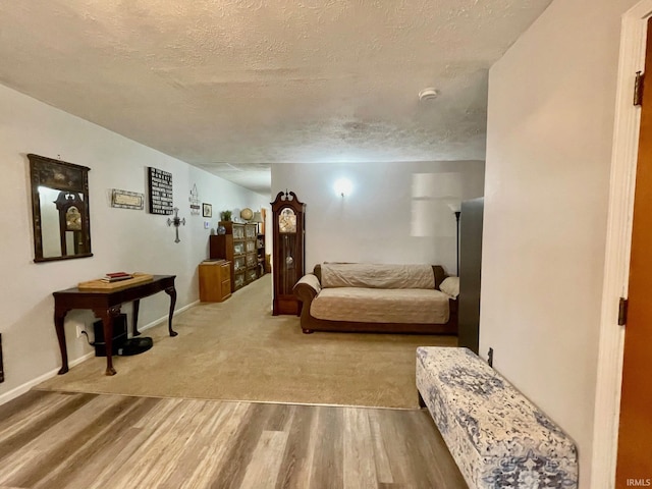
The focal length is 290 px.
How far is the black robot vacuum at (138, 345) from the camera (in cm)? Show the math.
Edges: (118, 349), (153, 342)
True span ~ 38.5 cm
Span in pixels = sqrt((153 - 118)**2 + (349 - 342)**2) = 36 px
Distance from the camera = focal length * true span / span in pixels = 290 * 38.5 / 36 = 310.1 cm
